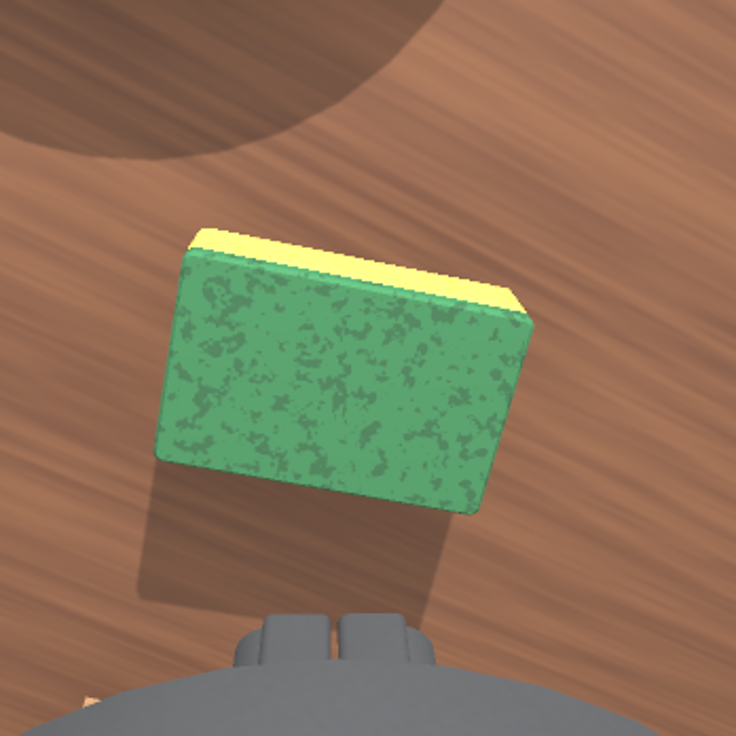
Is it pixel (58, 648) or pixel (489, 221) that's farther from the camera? pixel (58, 648)
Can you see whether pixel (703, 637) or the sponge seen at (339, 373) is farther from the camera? pixel (703, 637)
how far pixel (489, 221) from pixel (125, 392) about 11.0 centimeters
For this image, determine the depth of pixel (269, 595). about 26.9 centimeters
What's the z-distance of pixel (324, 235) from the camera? about 23.0 centimeters
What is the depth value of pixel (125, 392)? about 24.3 centimeters
